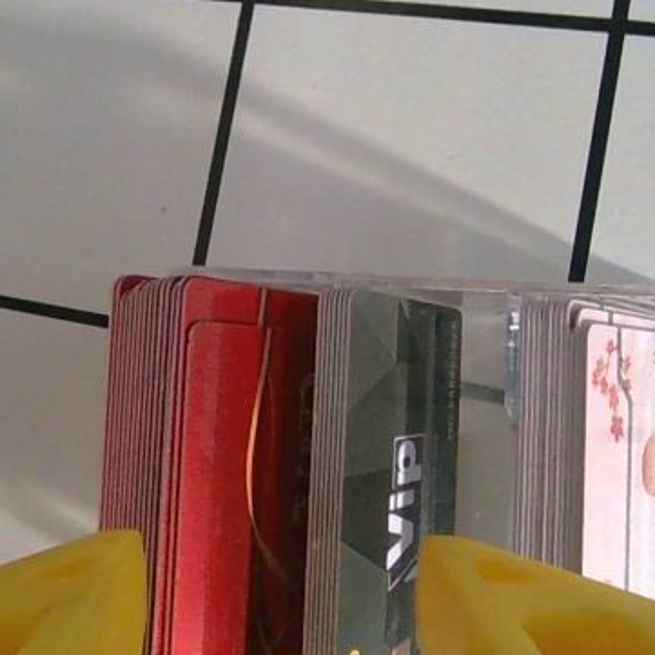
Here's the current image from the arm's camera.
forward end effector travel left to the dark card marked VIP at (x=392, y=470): 4.1 centimetres
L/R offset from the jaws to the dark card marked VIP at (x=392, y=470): right by 2.2 centimetres
